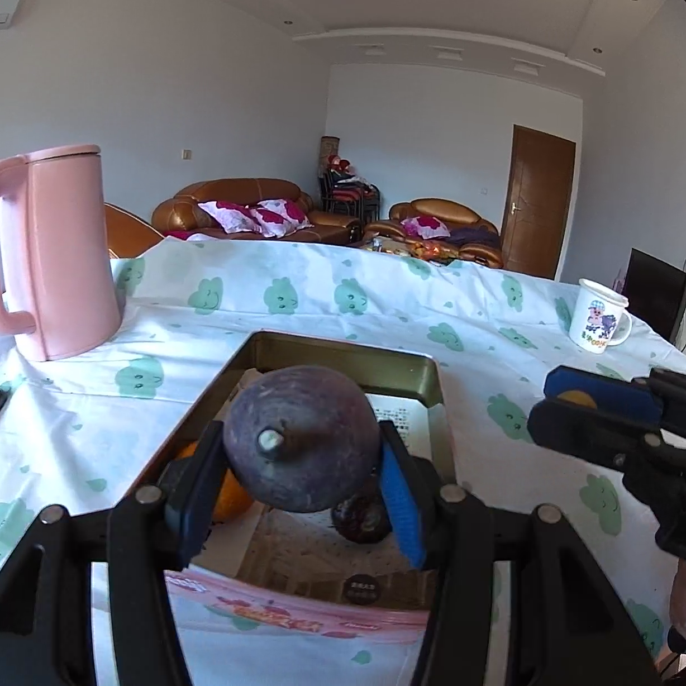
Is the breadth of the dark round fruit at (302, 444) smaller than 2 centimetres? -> No
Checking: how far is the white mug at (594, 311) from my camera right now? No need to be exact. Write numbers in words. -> Thirty-seven centimetres
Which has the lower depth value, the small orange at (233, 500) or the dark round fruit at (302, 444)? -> The dark round fruit
